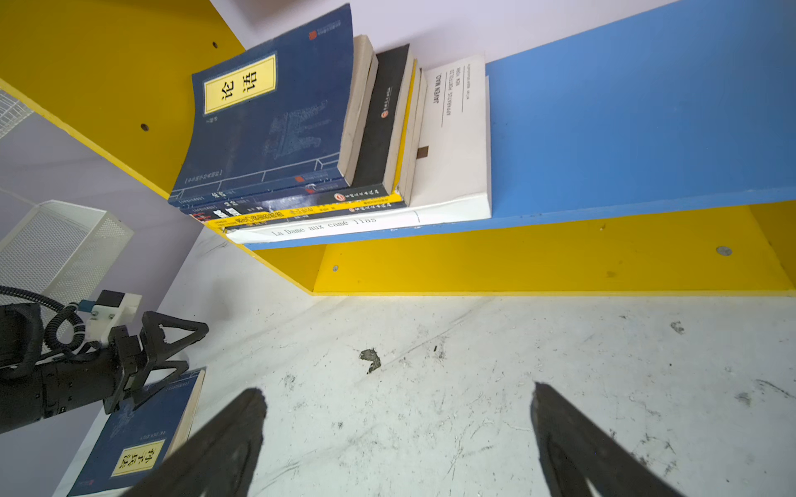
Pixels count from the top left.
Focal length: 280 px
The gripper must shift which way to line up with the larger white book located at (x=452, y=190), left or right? Right
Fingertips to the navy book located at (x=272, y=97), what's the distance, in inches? ~9in
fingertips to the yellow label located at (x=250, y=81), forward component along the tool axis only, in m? ~0.22m
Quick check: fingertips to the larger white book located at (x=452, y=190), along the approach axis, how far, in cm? ~14cm
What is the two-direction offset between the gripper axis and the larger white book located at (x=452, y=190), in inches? 2in right, 1in up
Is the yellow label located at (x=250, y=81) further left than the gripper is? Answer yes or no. Yes
